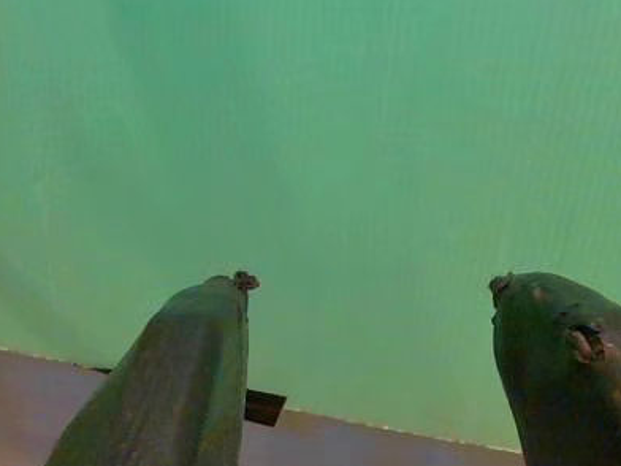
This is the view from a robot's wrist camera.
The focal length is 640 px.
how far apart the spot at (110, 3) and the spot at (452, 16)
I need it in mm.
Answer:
Around 108 millimetres.
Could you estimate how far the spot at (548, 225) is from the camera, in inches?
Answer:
That's 7.9 inches.
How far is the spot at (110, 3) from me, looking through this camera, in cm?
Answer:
Estimated at 20.4 centimetres.
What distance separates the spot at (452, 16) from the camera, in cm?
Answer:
Close to 18.3 centimetres.
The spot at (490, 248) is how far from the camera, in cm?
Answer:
That's 20.8 centimetres.
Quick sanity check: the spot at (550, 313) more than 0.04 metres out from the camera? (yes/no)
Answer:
yes
